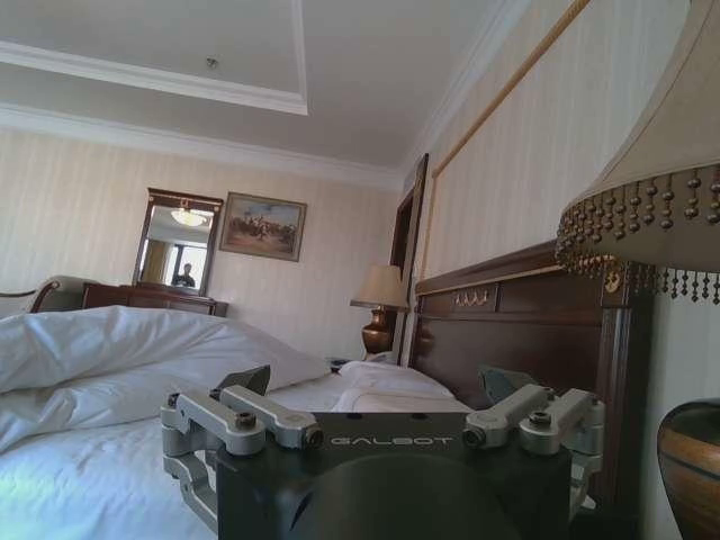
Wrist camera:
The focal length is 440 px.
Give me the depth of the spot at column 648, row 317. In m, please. about 0.854 m
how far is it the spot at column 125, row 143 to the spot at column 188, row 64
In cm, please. about 155.1 cm
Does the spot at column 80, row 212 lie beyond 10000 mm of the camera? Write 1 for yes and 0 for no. 0
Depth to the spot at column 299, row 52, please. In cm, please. about 278.8 cm
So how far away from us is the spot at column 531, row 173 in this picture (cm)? about 151.1 cm
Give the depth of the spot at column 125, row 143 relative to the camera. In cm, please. about 438.7 cm
